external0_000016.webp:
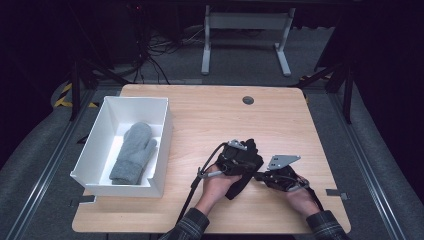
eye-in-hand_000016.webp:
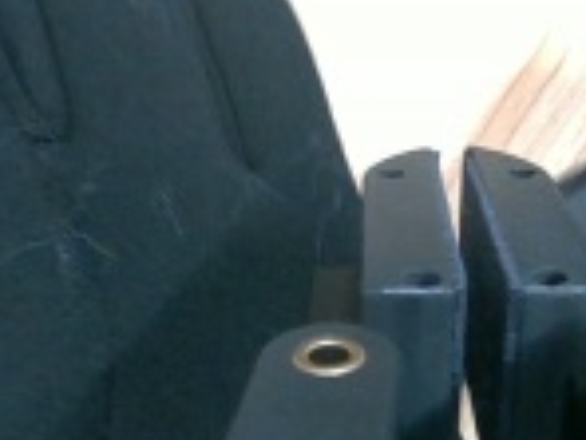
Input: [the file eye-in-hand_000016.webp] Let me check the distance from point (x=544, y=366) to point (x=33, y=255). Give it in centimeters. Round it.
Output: 9
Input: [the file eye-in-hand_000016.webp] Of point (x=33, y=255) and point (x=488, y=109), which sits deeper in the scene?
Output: point (x=488, y=109)
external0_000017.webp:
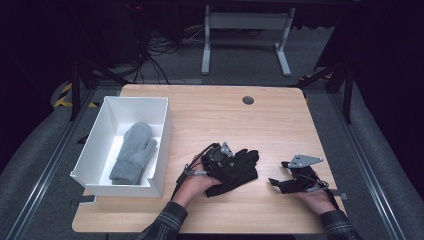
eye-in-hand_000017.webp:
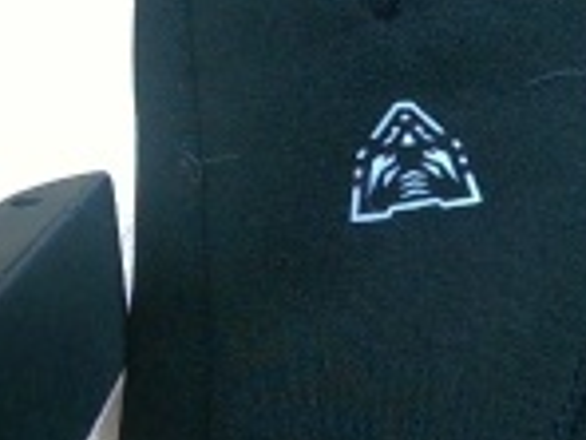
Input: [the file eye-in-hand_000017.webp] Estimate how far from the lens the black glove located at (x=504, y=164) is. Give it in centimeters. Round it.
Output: 10
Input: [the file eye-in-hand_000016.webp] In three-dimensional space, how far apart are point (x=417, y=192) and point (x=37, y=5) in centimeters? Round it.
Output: 10
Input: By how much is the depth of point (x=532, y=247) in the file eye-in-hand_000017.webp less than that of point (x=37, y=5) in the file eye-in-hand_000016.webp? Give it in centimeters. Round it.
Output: 7
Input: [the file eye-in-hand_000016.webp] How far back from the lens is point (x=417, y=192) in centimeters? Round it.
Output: 11
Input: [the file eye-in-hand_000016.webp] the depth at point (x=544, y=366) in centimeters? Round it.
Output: 8
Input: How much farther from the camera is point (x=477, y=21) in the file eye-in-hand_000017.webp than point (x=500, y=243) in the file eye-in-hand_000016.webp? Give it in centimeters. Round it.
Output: 2
